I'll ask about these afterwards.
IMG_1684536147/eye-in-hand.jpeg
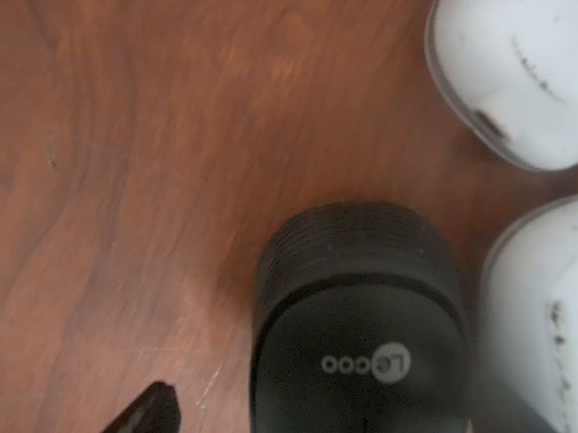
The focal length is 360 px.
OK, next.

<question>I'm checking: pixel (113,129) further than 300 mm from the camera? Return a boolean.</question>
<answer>false</answer>
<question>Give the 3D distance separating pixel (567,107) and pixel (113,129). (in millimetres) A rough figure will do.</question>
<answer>121</answer>
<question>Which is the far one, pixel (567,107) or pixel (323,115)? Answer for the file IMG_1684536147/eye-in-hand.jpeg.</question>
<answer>pixel (323,115)</answer>
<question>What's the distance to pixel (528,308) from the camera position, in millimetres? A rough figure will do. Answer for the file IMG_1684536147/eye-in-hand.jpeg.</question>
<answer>88</answer>
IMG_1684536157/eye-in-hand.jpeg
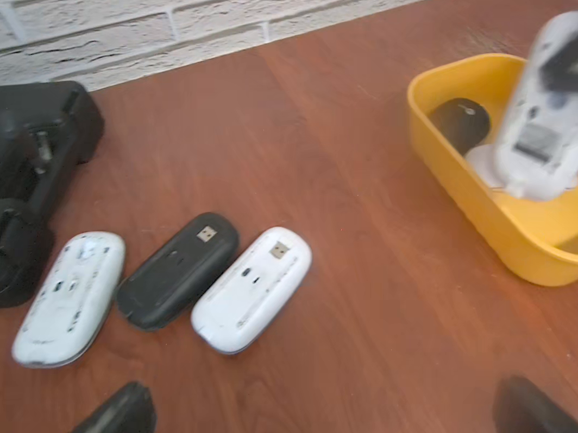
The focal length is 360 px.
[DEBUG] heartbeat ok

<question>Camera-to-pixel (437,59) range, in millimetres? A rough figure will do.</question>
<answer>503</answer>
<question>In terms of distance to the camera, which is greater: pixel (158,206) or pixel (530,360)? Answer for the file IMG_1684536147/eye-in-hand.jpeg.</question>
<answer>pixel (158,206)</answer>
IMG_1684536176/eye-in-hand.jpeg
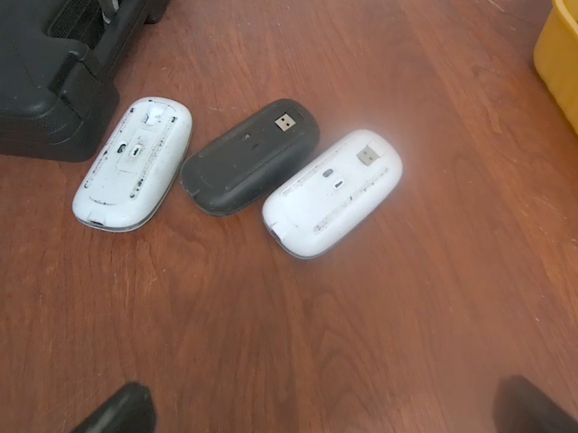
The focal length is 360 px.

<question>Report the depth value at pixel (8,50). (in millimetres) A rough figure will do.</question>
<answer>283</answer>
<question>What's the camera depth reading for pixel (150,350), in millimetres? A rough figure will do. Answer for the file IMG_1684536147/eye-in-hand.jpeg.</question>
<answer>126</answer>
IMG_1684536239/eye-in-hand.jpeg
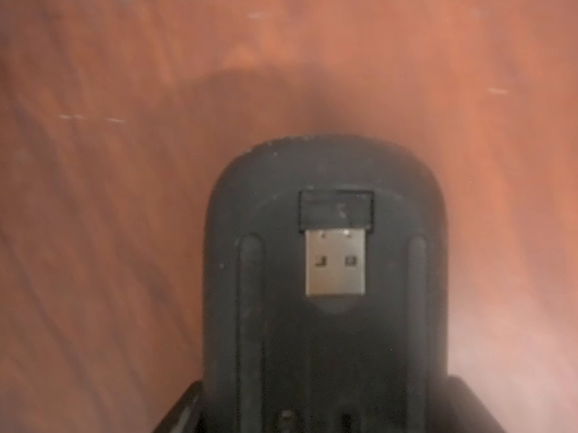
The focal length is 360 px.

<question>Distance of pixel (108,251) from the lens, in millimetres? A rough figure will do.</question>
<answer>111</answer>
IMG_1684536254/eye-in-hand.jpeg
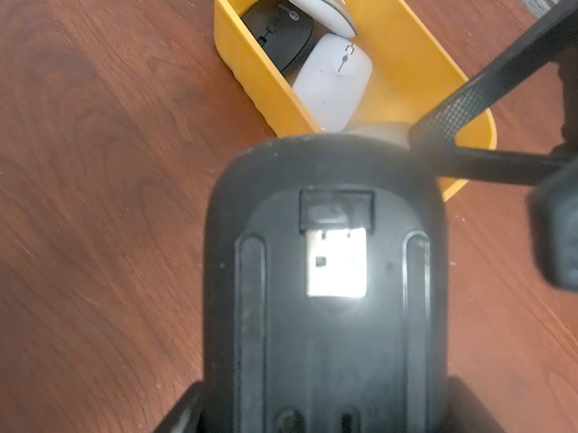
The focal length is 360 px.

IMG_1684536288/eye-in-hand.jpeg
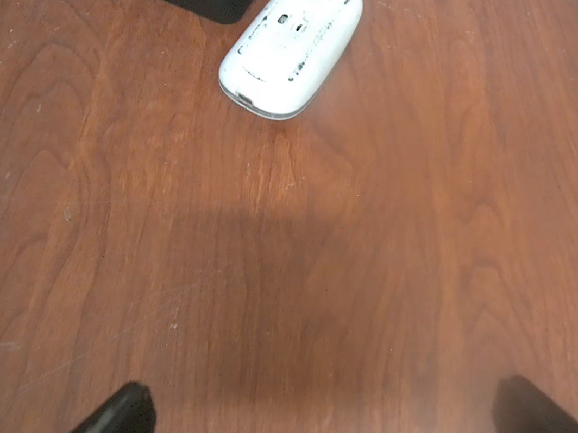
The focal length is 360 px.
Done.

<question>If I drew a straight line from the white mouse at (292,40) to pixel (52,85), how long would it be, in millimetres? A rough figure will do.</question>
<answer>160</answer>
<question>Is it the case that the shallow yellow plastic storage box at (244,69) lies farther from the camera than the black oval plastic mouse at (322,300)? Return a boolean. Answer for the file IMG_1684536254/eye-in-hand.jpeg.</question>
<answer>true</answer>
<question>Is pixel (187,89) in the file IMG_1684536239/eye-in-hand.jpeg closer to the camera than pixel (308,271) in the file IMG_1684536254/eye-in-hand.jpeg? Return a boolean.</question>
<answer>false</answer>
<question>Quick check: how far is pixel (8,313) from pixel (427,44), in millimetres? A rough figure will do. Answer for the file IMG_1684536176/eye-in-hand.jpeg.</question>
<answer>397</answer>
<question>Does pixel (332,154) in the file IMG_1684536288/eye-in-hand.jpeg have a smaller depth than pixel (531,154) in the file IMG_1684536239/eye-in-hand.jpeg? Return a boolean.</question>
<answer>false</answer>
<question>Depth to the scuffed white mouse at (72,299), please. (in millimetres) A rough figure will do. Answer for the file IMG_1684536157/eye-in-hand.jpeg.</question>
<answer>324</answer>
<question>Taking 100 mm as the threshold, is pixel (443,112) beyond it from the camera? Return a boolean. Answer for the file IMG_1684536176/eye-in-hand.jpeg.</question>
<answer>true</answer>
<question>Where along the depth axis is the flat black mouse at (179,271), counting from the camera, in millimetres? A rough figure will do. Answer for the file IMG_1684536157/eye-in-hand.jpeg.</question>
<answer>324</answer>
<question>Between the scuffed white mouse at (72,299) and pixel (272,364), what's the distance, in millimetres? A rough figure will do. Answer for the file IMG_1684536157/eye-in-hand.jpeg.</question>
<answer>170</answer>
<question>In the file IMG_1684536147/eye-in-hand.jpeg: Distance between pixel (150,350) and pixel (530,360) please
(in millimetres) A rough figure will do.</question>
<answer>111</answer>
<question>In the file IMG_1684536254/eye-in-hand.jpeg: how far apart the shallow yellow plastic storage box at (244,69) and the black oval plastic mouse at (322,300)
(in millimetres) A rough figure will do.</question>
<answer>246</answer>
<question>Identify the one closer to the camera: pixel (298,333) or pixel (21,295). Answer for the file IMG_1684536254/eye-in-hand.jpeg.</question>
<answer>pixel (298,333)</answer>
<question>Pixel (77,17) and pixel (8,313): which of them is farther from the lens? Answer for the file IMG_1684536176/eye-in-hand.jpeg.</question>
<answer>pixel (77,17)</answer>
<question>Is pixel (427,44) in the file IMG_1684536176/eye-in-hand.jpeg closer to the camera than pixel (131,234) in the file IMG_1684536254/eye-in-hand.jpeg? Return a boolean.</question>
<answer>false</answer>
